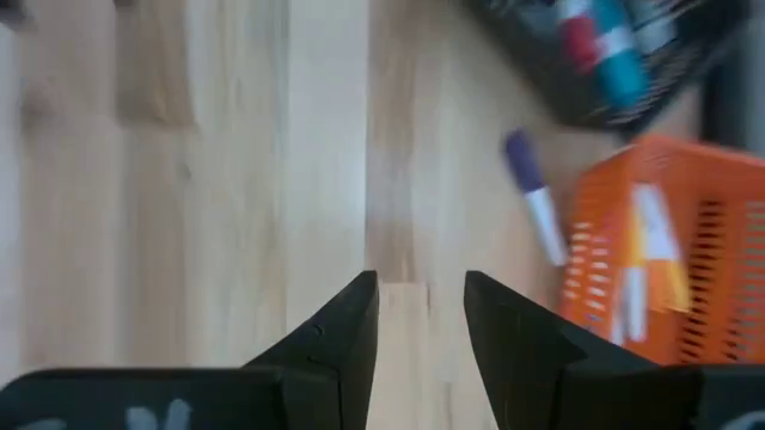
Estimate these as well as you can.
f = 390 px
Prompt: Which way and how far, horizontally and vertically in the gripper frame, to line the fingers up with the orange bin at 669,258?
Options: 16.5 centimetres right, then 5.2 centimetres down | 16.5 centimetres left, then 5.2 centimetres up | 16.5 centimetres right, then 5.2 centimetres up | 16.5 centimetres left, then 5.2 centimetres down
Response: 16.5 centimetres right, then 5.2 centimetres down

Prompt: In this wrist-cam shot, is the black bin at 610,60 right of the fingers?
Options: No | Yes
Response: Yes

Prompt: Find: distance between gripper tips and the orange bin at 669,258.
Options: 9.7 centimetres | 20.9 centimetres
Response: 20.9 centimetres

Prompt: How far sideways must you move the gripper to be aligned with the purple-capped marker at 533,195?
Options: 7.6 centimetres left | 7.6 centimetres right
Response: 7.6 centimetres right

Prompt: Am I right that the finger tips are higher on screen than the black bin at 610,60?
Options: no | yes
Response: no

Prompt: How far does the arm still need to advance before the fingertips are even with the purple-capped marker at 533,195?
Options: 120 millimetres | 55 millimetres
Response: 120 millimetres

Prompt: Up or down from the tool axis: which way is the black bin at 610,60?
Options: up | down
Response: up

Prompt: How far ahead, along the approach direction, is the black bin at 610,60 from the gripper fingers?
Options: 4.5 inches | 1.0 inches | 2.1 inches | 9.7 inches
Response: 4.5 inches

